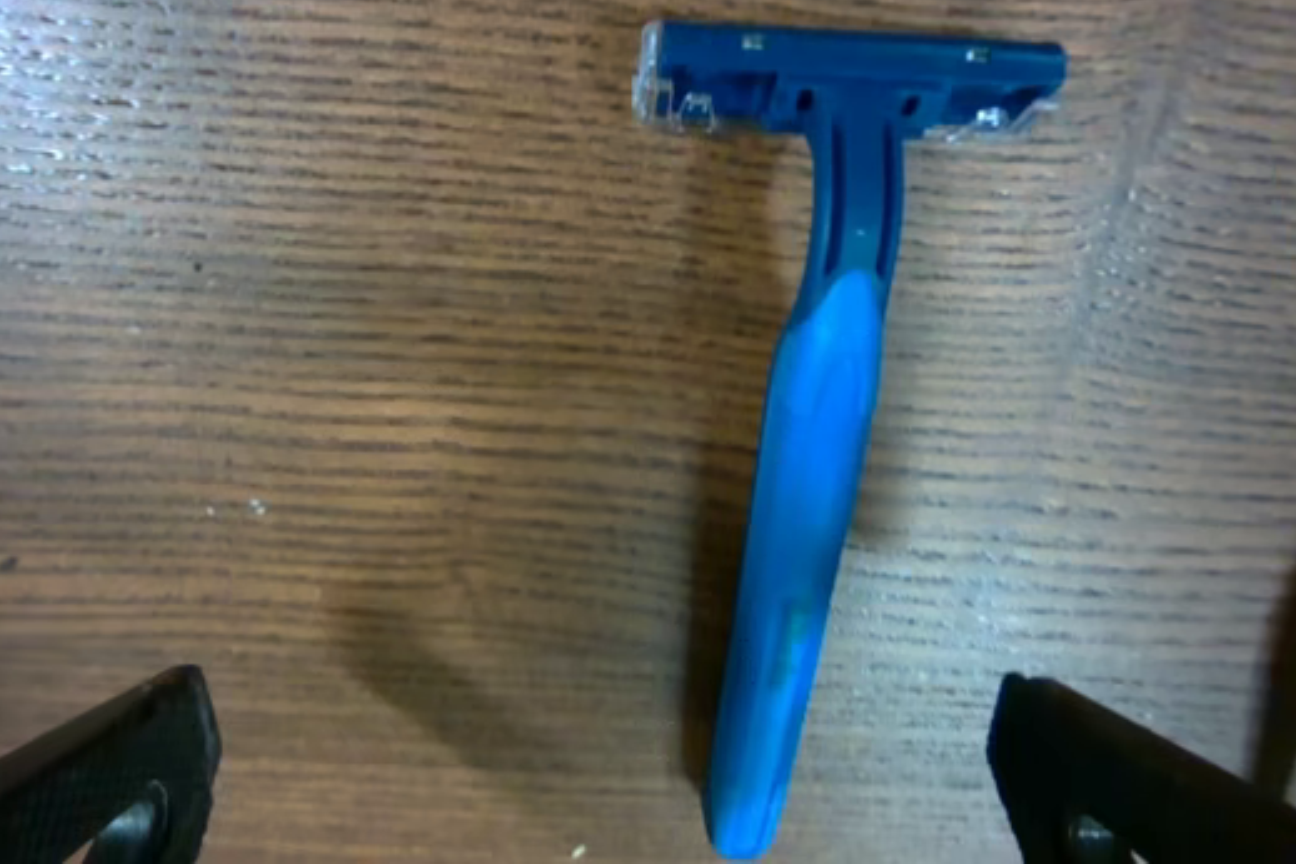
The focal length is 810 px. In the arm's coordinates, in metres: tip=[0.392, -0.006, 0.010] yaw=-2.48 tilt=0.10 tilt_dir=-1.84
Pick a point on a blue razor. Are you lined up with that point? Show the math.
Blue razor: pixel (867, 91)
Going straight down, the gripper lands at: (612, 610)
Gap right in the image ≈ 0.024 m
Gap up in the image ≈ 0.067 m
Image right, in the arm's axes = (cos(yaw), sin(yaw)) = (cos(-2.48), sin(-2.48)) = (-0.789, -0.614)
Image up, in the arm's axes = (-sin(yaw), cos(yaw)) = (0.614, -0.789)
Move = gap right * image right + gap up * image up = 0.024 * (-0.789, -0.614) + 0.067 * (0.614, -0.789) = (0.022, -0.068) m
Goal = tip + move = (0.392, -0.006) + (0.022, -0.068) = (0.414, -0.074) m
Distance to move = sqrt(0.022^2 + (-0.068)^2) = 0.071 m
Lined up (within 0.02 m)? 0.071 >= 0.02, so no
